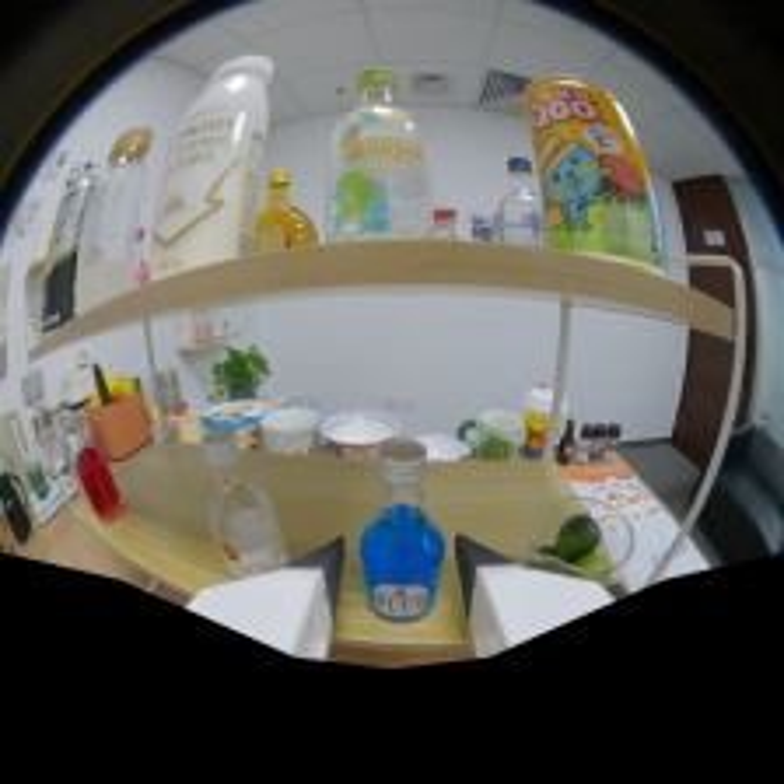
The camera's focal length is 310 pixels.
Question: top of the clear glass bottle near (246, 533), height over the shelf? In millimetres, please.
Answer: 99 millimeters

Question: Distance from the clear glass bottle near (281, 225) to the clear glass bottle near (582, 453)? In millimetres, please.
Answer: 647 millimeters

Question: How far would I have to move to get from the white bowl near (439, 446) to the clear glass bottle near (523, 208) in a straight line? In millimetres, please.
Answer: 478 millimeters

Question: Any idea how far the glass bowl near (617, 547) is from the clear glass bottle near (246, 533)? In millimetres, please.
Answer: 188 millimeters

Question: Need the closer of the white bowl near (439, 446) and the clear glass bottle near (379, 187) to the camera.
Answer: the clear glass bottle

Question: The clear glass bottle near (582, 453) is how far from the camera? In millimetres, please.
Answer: 545 millimeters

